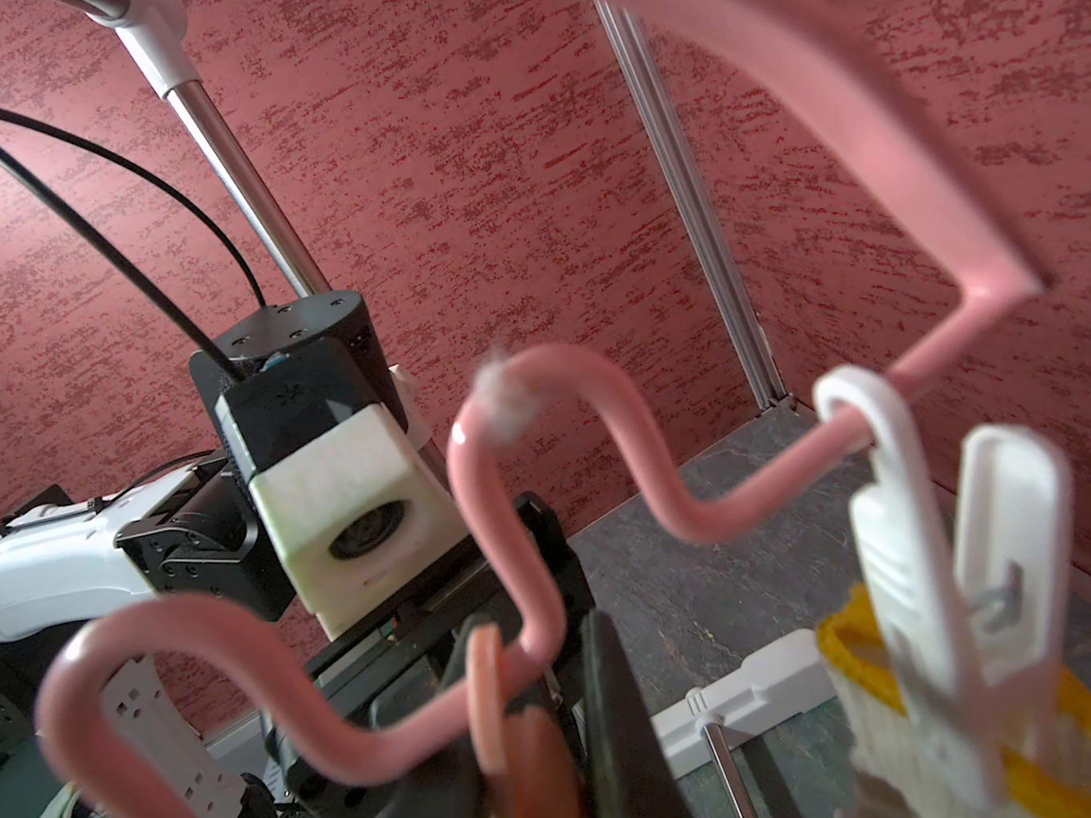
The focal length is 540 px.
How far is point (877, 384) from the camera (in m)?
0.071
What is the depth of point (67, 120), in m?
0.611
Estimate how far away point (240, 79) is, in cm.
63.3
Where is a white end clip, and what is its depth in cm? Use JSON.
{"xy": [977, 649], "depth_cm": 7.9}
